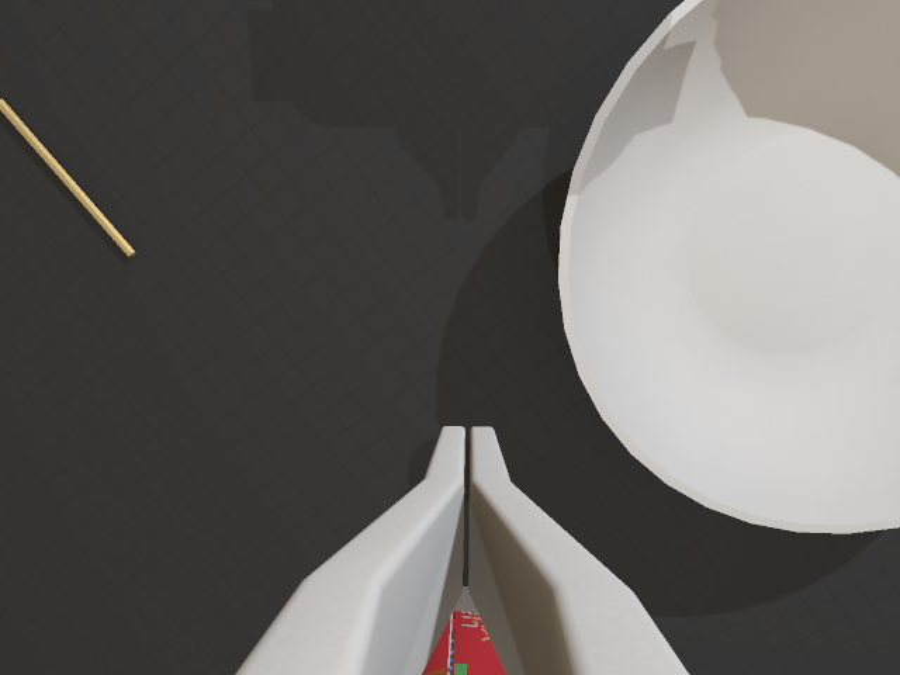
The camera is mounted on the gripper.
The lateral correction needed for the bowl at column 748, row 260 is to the right.
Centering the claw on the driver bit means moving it 150 mm left and 61 mm up.
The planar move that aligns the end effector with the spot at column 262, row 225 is 78 mm left and 44 mm up.
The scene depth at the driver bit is 199 mm.
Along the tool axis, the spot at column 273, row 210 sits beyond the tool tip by 107 mm.
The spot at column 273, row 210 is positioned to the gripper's left.
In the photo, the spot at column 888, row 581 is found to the right of the gripper.
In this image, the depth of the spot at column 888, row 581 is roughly 223 mm.
